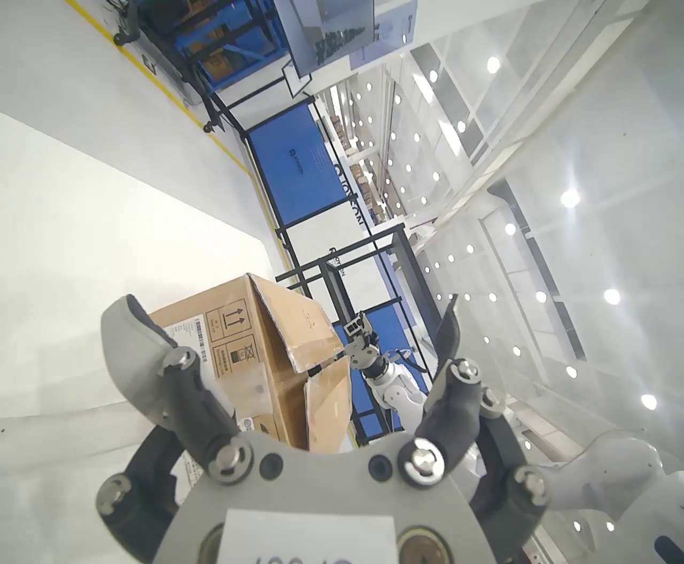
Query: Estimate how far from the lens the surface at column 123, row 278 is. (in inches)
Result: roughly 12.1in
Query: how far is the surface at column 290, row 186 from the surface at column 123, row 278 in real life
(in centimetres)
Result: roughly 336.3cm
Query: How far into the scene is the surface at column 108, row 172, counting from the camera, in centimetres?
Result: roughly 33.7cm
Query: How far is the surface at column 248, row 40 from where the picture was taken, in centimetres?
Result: roughly 238.1cm
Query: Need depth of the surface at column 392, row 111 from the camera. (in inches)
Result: roughly 199.0in
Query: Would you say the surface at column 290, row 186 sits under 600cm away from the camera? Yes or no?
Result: yes
